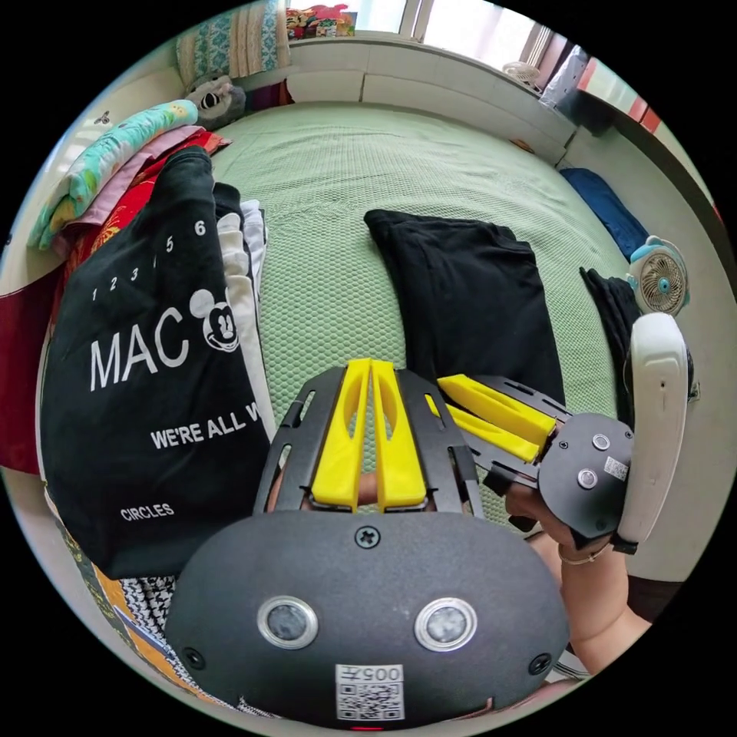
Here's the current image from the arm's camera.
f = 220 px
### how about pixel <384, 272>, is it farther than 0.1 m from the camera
Yes.

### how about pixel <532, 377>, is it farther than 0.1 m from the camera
Yes.

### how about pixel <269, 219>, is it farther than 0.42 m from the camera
No.

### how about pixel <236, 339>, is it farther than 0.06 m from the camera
Yes.

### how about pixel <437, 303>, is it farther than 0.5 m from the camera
No.

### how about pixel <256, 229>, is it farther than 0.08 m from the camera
Yes.

